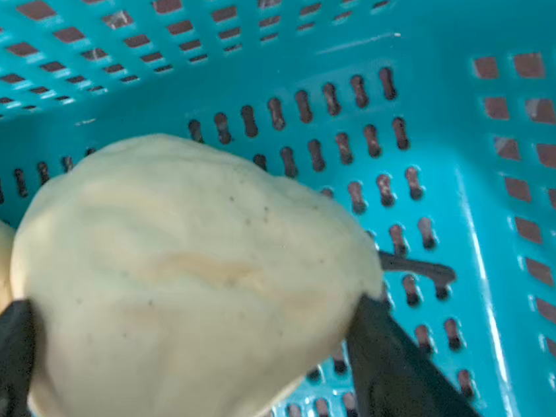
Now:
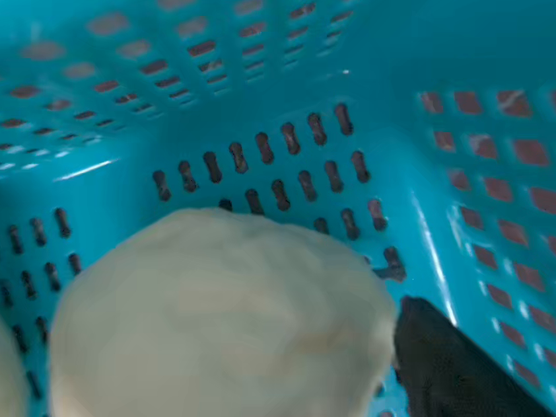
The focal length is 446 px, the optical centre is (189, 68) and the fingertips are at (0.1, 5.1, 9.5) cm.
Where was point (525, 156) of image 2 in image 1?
out of view
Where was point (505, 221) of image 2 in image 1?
out of view
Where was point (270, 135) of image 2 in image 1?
[310, 94]
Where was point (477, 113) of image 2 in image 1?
[538, 76]
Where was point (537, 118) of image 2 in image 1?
out of view
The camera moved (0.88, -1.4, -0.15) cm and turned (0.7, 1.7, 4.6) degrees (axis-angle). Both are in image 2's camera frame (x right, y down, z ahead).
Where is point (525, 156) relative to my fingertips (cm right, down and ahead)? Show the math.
In image 1: out of view, so can't triangulate
Depth ≈ 10.1 cm
Right of the camera = (x − centre x) × depth / focal length = (525 − 189) × 10.1 / 446 = 7.6 cm
Down from the camera = (y − centre y) × depth / focal length = (156 − 68) × 10.1 / 446 = 2.0 cm
From the fingertips = (right, down, depth) − fingertips = (7.6, 2.0, 10.1) − (0.1, 5.1, 9.5) = (7.5, -3.1, 0.6) cm
Is that point where the fingertips would close? no
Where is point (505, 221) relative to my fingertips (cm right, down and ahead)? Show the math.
In image 1: out of view, so can't triangulate
Depth ≈ 11.4 cm
Right of the camera ≈ 8.1 cm
Down from the camera ≈ 3.7 cm
From the fingertips = (right, down, depth) − fingertips = (8.1, 3.7, 11.4) − (0.1, 5.1, 9.5) = (8.0, -1.4, 1.9) cm
Is that point where the fingertips would close? no
